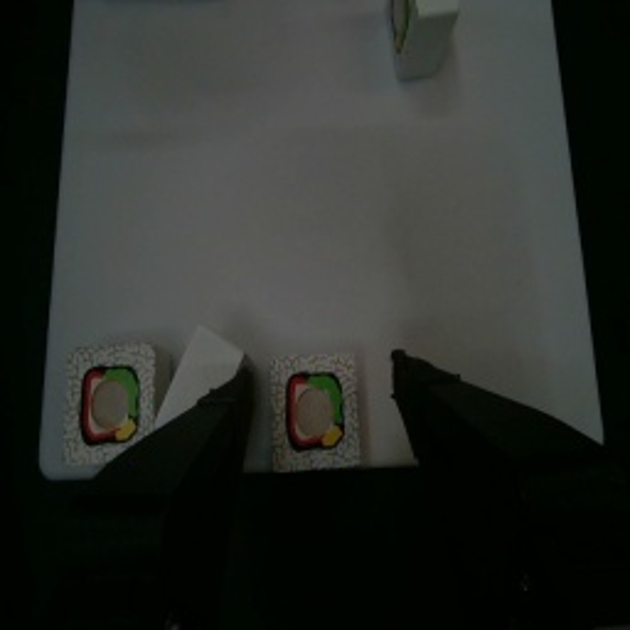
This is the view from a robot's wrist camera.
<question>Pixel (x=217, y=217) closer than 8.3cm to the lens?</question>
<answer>no</answer>
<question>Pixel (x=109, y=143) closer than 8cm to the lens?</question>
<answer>no</answer>
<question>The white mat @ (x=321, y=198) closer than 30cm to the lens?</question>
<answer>yes</answer>
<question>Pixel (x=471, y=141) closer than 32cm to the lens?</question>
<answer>yes</answer>
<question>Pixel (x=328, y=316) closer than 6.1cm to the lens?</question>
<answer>no</answer>
